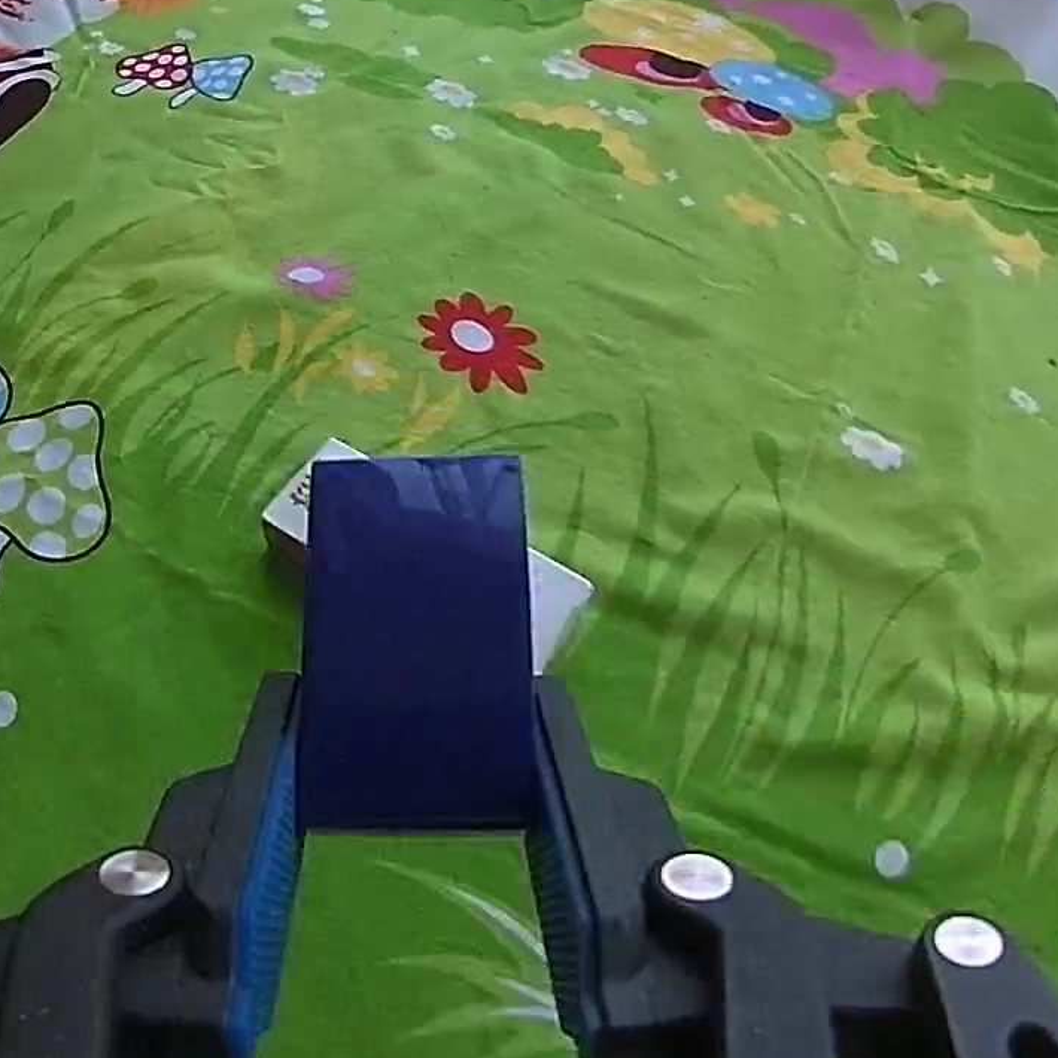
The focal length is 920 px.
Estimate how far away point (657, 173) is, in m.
0.324
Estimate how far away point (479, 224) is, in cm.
30.7
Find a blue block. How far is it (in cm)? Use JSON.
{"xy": [419, 710], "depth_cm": 10.7}
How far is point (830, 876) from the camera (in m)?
0.194
